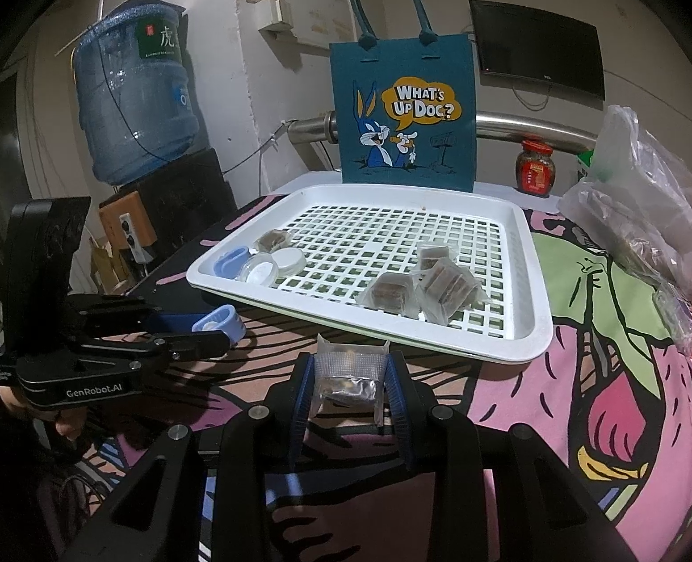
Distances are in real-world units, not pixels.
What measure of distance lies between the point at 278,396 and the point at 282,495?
0.079 m

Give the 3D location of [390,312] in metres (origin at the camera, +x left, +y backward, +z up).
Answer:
(-0.032, -0.197, -0.022)

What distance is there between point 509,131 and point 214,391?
24.28 inches

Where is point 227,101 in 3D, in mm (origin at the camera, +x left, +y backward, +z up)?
(263, -473, 402)

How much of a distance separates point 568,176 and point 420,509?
1740mm

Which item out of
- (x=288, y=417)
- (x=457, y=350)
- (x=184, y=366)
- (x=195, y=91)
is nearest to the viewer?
(x=288, y=417)

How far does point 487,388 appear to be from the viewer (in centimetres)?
14.8

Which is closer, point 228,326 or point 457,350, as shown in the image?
point 457,350

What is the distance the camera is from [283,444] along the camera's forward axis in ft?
0.218

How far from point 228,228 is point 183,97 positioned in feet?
1.034

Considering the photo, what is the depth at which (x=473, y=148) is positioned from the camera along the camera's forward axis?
0.393 m

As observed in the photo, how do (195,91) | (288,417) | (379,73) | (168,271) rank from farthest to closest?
(195,91) → (379,73) → (168,271) → (288,417)

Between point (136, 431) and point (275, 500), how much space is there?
126 millimetres

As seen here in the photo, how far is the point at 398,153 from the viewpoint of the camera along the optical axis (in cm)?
46.3

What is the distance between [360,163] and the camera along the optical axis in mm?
499

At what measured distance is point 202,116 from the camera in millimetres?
512

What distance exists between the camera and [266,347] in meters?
0.203

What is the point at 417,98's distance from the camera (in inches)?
15.53

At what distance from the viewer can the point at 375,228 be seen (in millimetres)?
319

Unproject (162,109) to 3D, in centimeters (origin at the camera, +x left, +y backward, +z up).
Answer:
(34.4, -35.5, 32.6)

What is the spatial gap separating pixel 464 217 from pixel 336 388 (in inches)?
11.44

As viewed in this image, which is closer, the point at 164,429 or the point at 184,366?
the point at 164,429

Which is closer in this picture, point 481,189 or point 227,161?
point 481,189
